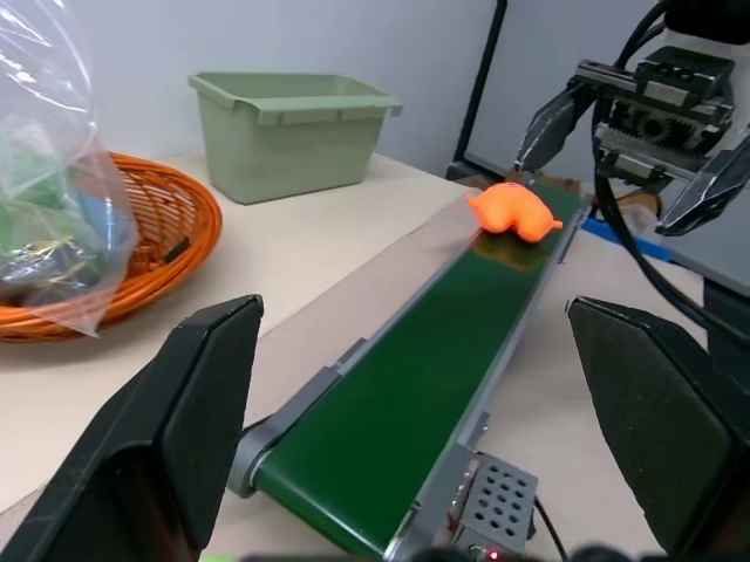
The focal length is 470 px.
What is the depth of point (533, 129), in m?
0.231
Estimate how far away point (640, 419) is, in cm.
7.6
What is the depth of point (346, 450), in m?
0.258
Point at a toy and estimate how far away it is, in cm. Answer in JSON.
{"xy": [509, 205], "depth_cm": 52.3}
